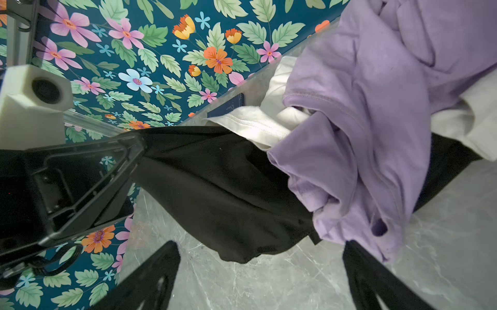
Prompt: After the wrist spins the camera 360 degrees about its viewing axis, where does the lavender garment at (x=387, y=70) appear, right or left?
Response: right

Prompt: To tow the cloth at (x=466, y=123) toward the nearer side edge of the picture, do you pull it left?
Response: no

